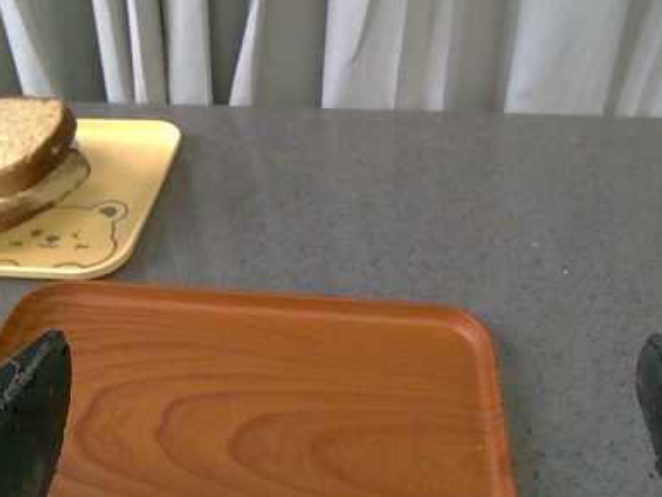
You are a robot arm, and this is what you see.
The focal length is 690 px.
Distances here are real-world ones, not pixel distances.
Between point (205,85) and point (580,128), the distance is 37.3 centimeters.
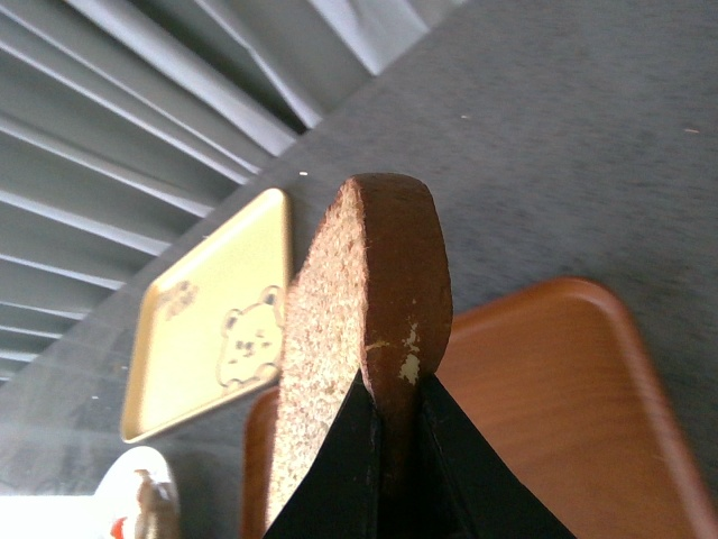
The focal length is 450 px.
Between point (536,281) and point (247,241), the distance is 34.2 centimeters.
